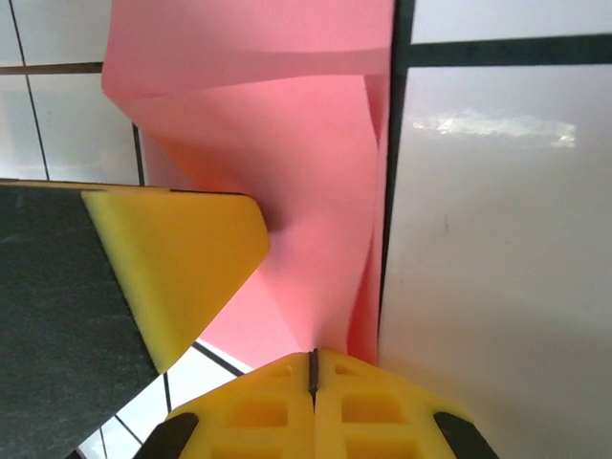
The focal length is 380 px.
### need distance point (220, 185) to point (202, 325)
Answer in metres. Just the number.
0.046

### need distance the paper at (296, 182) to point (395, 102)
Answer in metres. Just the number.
0.030

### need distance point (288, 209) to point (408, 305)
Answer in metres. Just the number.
0.037

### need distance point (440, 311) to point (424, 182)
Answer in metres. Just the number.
0.027

